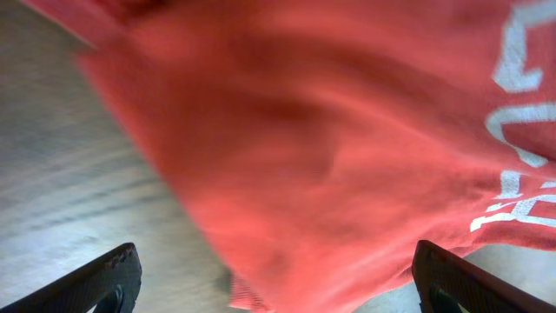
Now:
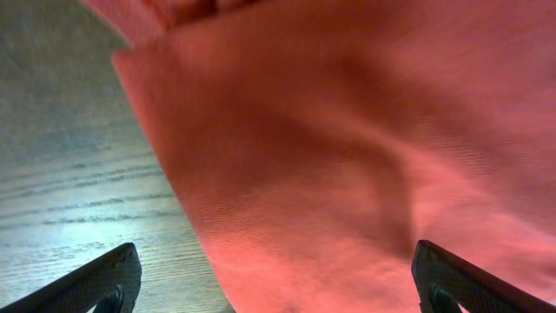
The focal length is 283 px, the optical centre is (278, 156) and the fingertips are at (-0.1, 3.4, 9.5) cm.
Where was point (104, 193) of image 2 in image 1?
[86, 189]
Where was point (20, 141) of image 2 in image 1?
out of view
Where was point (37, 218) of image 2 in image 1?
[25, 226]
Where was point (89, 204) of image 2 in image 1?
[73, 203]
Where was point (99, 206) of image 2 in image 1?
[84, 203]
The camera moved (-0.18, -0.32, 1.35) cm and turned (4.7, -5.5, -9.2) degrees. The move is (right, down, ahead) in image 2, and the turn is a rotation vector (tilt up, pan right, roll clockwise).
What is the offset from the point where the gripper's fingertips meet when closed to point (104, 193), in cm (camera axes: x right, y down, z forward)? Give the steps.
Match in image 1: (86, 189)
Lens distortion: small
Corrected for the turn = (86, 189) rotated by (-4.7, 5.5, 9.2) degrees = (118, 182)
Shift in x = 118 - 104 = 14 px
Pixels from centre = 118 - 278 = -160 px
Depth = (focal length * move right - pixels from centre * move ahead) / shift = (283 * (-0.18) - (-160) * 1.35) / 14 = (-50.94 - (-216)) / 14 = 165.06 / 14 = 11.8 cm
Right of the camera = (x - centre x) * depth / focal length = (104 - 278) * 11.8 / 283 = -7.3 cm
Down from the camera = (y - centre y) * depth / focal length = (193 - 156) * 11.8 / 283 = 1.5 cm
From the fingertips = (right, down, depth) - fingertips = (-7.3, 1.5, 11.8) - (-0.1, 3.4, 9.5) = (-7.2, -1.9, 2.3) cm
Between the fingers? no
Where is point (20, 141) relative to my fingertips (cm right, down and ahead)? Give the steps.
Match in image 1: out of view, so can't triangulate
Depth ~ 11.2 cm
Right of the camera = (x - centre x) * depth / focal length = (20 - 278) * 11.2 / 283 = -10.2 cm
Down from the camera = (y - centre y) * depth / focal length = (141 - 156) * 11.2 / 283 = -0.6 cm
From the fingertips = (right, down, depth) - fingertips = (-10.2, -0.6, 11.2) - (-0.1, 3.4, 9.5) = (-10.1, -4.0, 1.7) cm
Between the fingers? no
